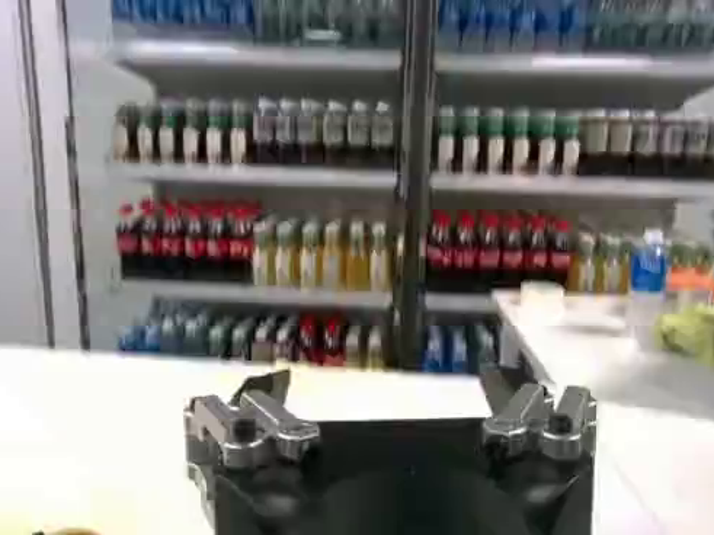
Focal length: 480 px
depth check: the spot at column 436, row 364 beyond the spot at column 53, row 275? Reply YES or NO.
NO.
depth check: the spot at column 93, row 406 beyond the spot at column 22, row 259? Reply YES or NO.
NO.
depth check: the spot at column 25, row 391 beyond the spot at column 47, row 252? Reply YES or NO.
NO.
Camera-to-spot at column 697, row 134 range in cm?
Around 134 cm.
The spot at column 22, row 259 is how far from the spot at column 53, row 275 in cm?
Around 16 cm.
Find the real distance, not the image one, between the spot at column 47, row 252 and the spot at column 436, row 364. I need it in cm.
Around 180 cm.
